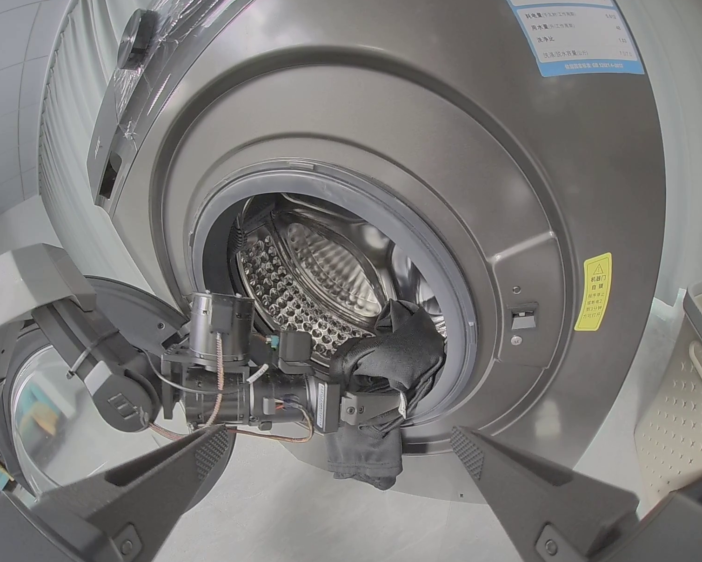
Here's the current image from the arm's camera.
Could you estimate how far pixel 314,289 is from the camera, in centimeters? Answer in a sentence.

From where the picture was taken, pixel 314,289 is about 58.9 cm away.

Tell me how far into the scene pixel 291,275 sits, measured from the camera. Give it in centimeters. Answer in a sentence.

The distance from the camera to pixel 291,275 is 58.2 cm.

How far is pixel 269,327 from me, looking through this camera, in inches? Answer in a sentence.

Pixel 269,327 has a depth from the camera of 15.5 in.

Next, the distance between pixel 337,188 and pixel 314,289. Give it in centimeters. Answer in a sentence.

In the real scene, pixel 337,188 and pixel 314,289 are separated by 45.4 cm, point to point.

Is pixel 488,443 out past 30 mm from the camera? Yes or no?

Yes.

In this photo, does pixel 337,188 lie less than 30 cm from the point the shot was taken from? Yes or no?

Yes.

